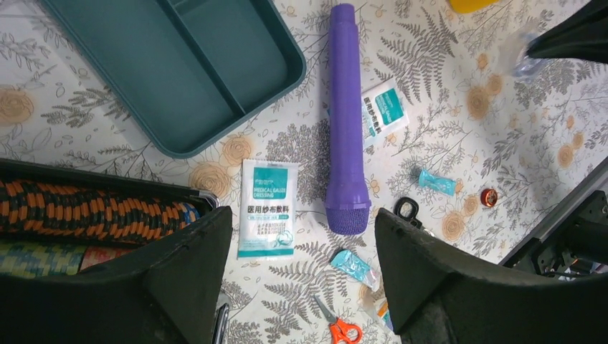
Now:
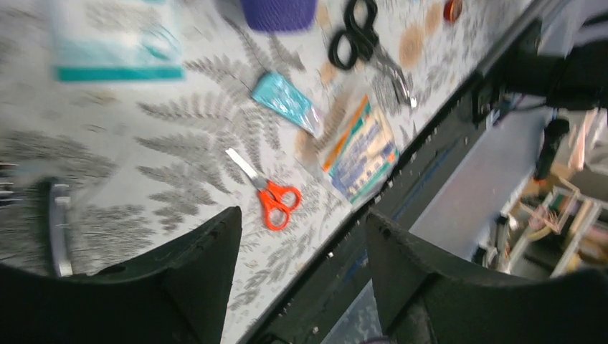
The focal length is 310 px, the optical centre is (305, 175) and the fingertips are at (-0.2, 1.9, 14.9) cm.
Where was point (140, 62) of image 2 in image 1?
[274, 247]
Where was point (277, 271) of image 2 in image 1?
out of view
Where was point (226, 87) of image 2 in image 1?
[316, 258]
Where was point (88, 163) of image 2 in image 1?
[240, 297]
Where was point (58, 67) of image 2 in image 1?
[240, 251]
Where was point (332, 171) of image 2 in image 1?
[385, 317]
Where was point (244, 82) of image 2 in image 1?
[327, 255]
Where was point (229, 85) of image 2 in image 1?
[318, 257]
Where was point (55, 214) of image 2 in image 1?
[221, 323]
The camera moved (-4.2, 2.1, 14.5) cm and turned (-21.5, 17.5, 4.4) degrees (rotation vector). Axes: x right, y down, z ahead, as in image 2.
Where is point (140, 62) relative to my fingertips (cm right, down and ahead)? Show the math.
In image 1: (274, 247)
Lens distortion: small
Without the rotation = (274, 247) rotated by (21.5, -17.5, -4.4) degrees = (174, 135)
Parallax in y = 135 - 62 = 73 px
Pixels from centre = 135 - 175 = -40 px
Depth = (focal length * move down - pixels from centre * move ahead) / parallax = (310 * 2.1 - (-40) * 14.5) / 73 = (651 - (-580)) / 73 = 1231 / 73 = 16.9 cm
Right of the camera: about -9.2 cm
Down from the camera: about -6.2 cm
From the fingertips = (right, down, depth) - fingertips = (-9.2, -6.2, 16.9) - (-0.2, 1.9, 14.9) = (-9.0, -8.1, 2.0) cm
If I closed now, would that point be between the fingertips? no
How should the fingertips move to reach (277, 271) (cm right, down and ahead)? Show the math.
In image 1: out of view, so can't triangulate
Depth: about 30.2 cm
Right of the camera = (x - centre x) * depth / focal length = (277 - 305) * 30.2 / 310 = -2.7 cm
Down from the camera = (y - centre y) * depth / focal length = (271 - 175) * 30.2 / 310 = 9.4 cm
From the fingertips = (right, down, depth) - fingertips = (-2.7, 9.4, 30.2) - (-0.2, 1.9, 14.9) = (-2.5, 7.5, 15.3) cm
If I closed now, would that point be between the fingertips? no
